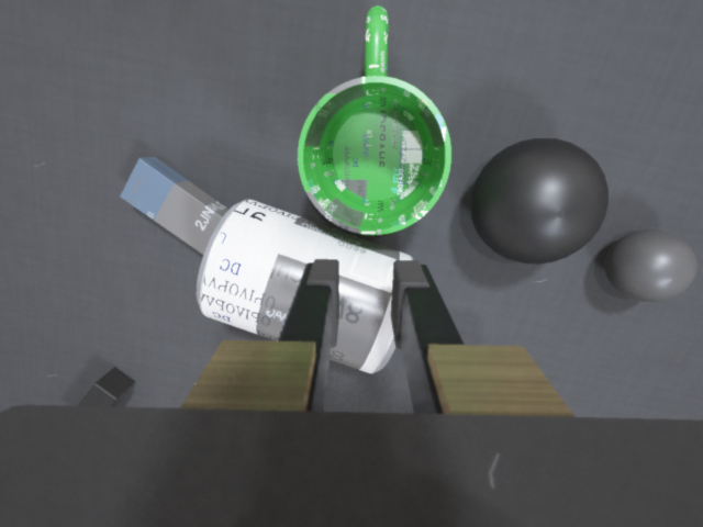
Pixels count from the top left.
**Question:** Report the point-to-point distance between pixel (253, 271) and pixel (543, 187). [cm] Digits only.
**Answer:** 14

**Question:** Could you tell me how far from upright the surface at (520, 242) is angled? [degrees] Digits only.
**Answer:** 51

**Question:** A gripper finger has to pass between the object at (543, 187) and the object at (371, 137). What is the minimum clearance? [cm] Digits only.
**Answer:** 2

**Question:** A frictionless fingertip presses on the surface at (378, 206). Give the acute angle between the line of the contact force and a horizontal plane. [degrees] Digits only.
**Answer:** 9

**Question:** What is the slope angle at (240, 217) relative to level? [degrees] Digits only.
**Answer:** 60

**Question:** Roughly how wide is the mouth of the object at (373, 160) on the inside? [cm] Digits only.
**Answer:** 7

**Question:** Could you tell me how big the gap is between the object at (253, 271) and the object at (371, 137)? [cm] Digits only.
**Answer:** 1

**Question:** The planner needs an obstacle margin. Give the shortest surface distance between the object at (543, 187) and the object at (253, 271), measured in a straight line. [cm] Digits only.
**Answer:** 4

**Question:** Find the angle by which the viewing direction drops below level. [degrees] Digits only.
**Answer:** 71

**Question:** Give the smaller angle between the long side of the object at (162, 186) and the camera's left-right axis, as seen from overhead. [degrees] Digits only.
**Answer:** 36

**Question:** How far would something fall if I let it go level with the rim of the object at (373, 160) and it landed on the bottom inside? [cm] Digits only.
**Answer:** 6

